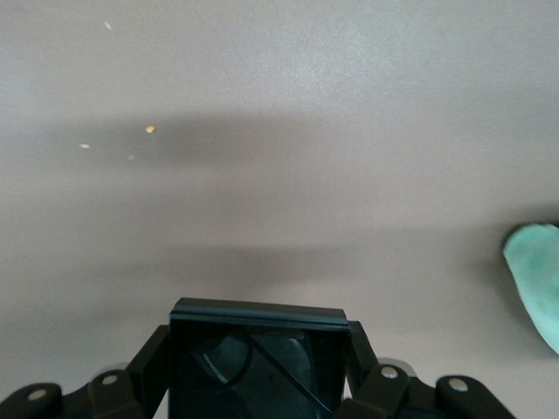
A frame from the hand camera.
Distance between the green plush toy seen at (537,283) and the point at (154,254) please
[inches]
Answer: 10.0 inches
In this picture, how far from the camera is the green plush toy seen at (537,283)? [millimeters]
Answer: 207 millimeters
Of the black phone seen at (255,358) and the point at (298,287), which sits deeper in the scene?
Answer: the point at (298,287)
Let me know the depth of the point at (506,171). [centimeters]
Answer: 22.5 centimeters
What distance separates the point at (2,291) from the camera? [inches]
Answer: 10.0 inches
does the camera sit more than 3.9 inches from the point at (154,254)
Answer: yes
